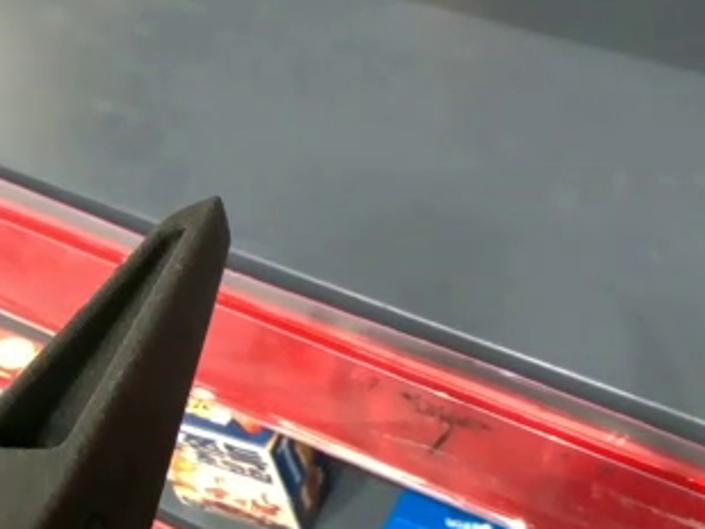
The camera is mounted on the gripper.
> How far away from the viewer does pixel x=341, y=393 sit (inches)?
I'd say 9.5 in.
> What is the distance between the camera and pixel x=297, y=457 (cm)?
Looks like 50.2 cm.
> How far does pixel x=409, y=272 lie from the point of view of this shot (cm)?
It's roughly 24.0 cm from the lens.
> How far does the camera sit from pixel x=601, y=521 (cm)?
Looks like 21.7 cm.
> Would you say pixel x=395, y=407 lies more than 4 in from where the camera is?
yep
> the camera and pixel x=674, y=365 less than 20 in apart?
yep
